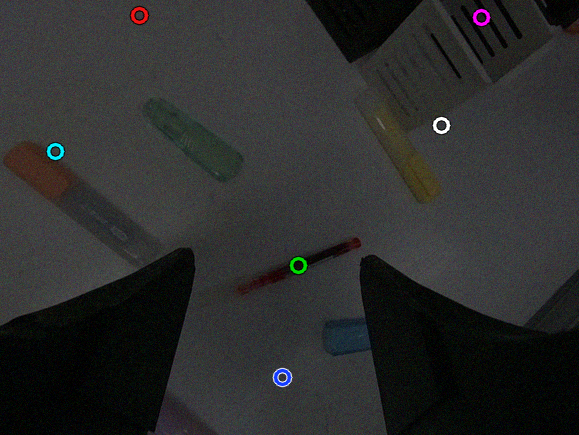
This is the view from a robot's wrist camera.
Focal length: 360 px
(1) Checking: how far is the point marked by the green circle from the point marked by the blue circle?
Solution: 3.5 inches
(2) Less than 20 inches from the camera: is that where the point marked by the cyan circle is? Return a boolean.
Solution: true
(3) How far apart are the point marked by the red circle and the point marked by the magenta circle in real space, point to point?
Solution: 10.9 inches
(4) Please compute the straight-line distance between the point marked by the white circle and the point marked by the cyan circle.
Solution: 13.3 inches
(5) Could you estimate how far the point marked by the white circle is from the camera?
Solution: 13.8 inches
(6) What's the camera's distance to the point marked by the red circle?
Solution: 11.1 inches
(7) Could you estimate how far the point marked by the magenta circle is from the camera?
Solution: 11.3 inches
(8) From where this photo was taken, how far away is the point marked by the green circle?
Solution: 11.5 inches
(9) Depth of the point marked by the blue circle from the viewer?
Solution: 11.2 inches
